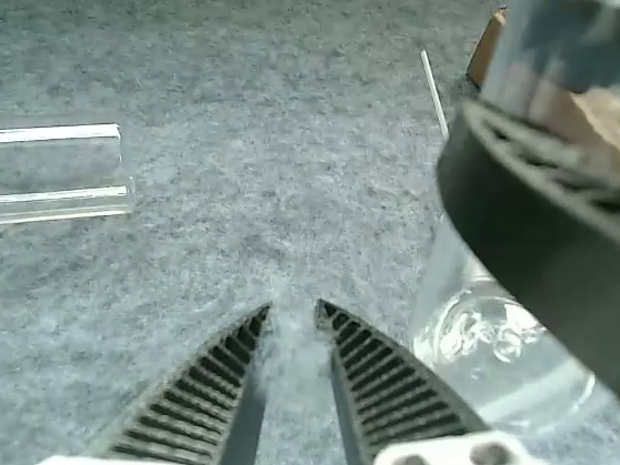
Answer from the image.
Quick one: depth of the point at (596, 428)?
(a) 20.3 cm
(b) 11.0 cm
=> a
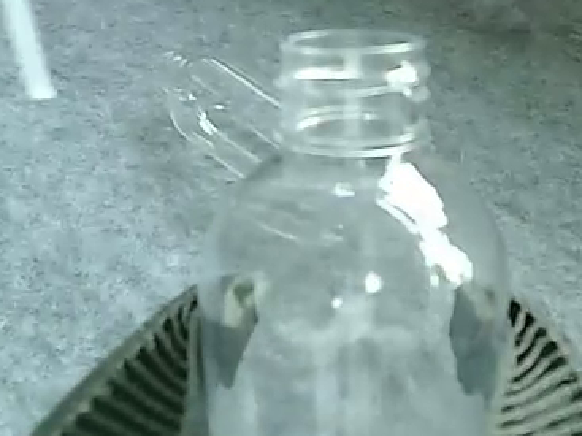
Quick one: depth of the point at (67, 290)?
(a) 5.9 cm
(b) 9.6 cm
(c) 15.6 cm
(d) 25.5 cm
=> d
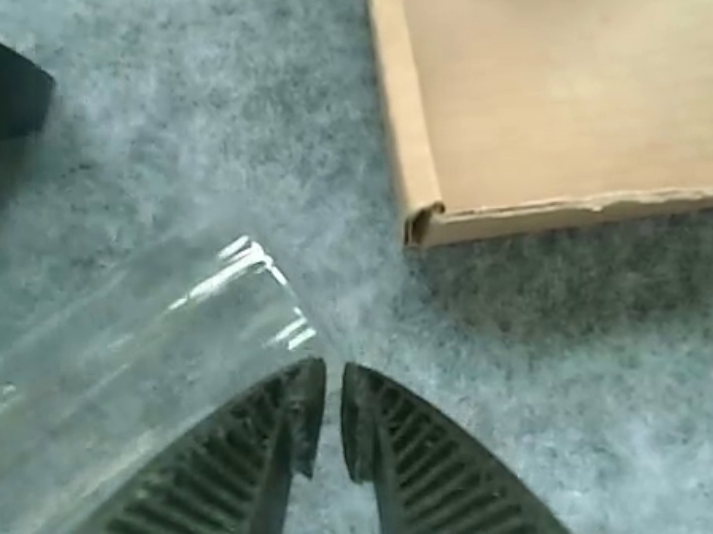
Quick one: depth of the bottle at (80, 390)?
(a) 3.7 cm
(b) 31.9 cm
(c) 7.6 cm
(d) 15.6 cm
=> d
